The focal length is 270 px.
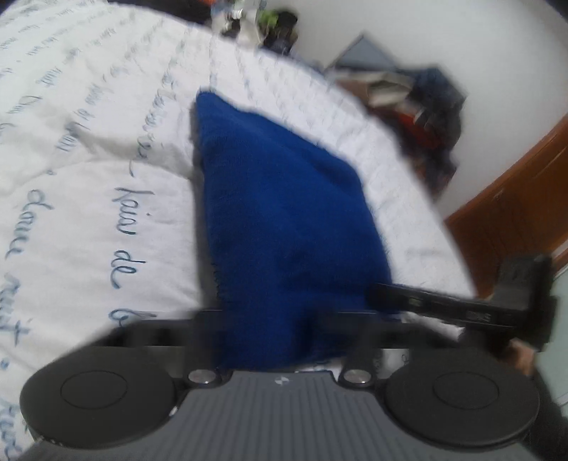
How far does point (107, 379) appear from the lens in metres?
0.050

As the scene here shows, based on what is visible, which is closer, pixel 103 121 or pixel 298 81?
pixel 103 121

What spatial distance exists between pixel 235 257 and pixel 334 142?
0.409m

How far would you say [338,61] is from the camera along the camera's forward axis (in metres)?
2.090

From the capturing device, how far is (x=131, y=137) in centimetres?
17.1

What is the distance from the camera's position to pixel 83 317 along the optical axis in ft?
0.326

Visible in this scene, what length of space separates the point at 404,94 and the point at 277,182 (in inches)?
71.67

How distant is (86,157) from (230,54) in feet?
1.547

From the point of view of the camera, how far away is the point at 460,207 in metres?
1.918

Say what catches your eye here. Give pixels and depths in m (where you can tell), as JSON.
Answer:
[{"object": "bed", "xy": [88, 170], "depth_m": 0.141}, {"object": "blue cloth", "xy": [284, 220]}]

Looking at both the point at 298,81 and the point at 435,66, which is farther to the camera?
the point at 435,66

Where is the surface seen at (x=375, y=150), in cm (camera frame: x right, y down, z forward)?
(26.8, -24.2, 67.2)

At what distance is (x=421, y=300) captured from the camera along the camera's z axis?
7.18 inches

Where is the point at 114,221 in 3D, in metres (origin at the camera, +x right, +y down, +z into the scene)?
(-0.098, -0.011, 0.138)

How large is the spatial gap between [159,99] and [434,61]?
2400 mm

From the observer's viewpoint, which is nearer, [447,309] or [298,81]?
[447,309]

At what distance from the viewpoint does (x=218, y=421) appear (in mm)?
44

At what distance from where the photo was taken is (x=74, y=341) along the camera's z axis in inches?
3.55
